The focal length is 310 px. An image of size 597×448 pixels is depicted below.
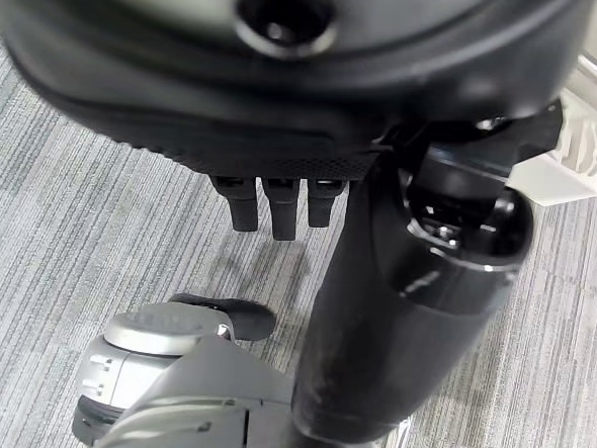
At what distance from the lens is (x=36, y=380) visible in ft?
1.67

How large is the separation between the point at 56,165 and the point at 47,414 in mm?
408

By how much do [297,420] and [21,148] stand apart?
67.2 cm

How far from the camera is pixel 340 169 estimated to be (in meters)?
0.08

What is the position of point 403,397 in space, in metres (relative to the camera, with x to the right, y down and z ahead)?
(0.028, 0.046, 0.079)

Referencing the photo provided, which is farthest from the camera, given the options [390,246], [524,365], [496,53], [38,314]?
[524,365]

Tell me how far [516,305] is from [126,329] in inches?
33.72

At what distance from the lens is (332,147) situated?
6.5 cm

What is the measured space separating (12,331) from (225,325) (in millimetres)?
441

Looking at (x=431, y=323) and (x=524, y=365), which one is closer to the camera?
(x=431, y=323)

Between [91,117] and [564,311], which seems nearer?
[91,117]

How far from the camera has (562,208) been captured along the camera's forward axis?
2.674 ft

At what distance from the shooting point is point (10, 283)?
0.52 meters

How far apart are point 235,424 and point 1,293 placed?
0.58m

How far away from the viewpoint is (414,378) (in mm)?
74

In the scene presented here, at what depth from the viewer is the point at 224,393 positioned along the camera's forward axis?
17.5 cm

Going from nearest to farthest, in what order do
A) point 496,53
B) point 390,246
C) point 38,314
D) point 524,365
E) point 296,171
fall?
1. point 496,53
2. point 390,246
3. point 296,171
4. point 38,314
5. point 524,365

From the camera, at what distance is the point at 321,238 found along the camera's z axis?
2.117 ft

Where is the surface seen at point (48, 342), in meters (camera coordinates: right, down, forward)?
(-0.406, 0.193, 0.520)

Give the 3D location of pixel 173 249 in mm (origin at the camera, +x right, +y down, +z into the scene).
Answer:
(-227, 47, 579)

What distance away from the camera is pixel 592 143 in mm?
671

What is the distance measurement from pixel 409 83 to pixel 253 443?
5.88 inches

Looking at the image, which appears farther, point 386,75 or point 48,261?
point 48,261
